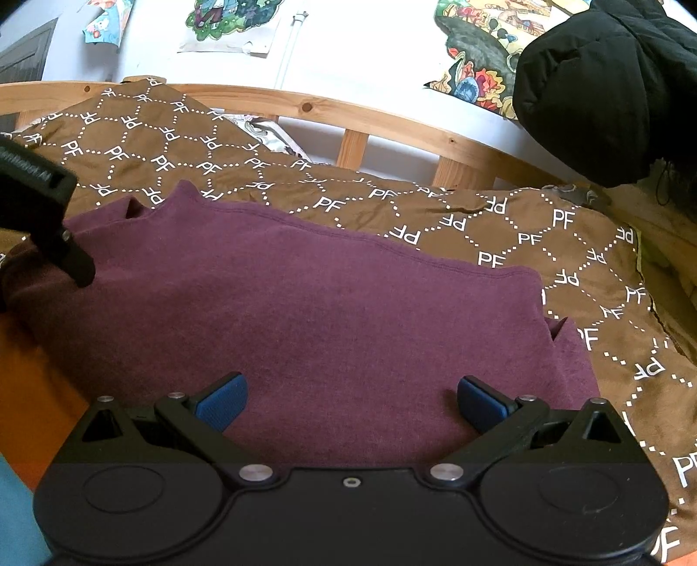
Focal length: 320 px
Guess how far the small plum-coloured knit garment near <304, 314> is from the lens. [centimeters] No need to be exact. 21 centimeters
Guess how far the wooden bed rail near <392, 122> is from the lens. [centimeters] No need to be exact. 55 centimeters
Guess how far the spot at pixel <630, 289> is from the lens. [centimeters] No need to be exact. 30 centimeters
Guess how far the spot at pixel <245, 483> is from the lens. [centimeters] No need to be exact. 5 centimeters
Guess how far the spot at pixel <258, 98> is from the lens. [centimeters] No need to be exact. 55 centimeters
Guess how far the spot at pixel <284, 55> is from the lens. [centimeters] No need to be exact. 56 centimeters
